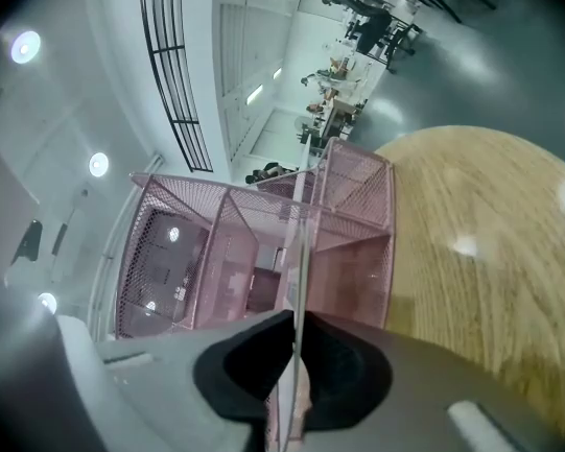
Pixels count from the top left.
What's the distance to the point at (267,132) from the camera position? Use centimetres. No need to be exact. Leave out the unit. 547
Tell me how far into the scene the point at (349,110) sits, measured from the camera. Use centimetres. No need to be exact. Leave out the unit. 210
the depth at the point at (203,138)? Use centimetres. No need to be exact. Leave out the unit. 319
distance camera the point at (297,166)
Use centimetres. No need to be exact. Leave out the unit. 492
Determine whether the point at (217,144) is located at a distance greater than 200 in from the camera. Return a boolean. false
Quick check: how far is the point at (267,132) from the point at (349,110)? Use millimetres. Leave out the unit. 4080
